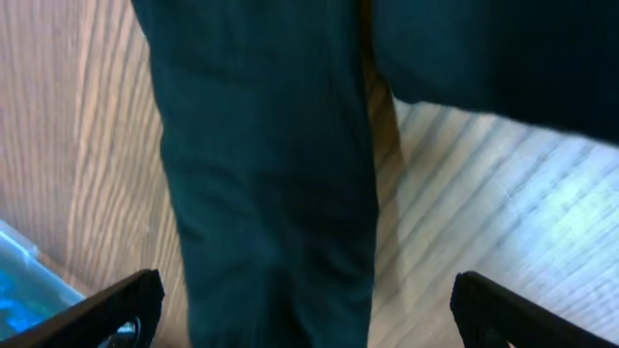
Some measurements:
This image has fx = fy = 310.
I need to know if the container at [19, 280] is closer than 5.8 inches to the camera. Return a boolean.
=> false
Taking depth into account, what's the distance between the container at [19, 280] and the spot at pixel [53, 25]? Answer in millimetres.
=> about 244 millimetres
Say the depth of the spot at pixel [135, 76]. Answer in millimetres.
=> about 181 millimetres
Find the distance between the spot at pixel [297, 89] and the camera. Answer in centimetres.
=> about 12.3 centimetres
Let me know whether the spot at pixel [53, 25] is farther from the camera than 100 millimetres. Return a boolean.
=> true
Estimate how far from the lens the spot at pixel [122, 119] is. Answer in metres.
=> about 0.197 metres
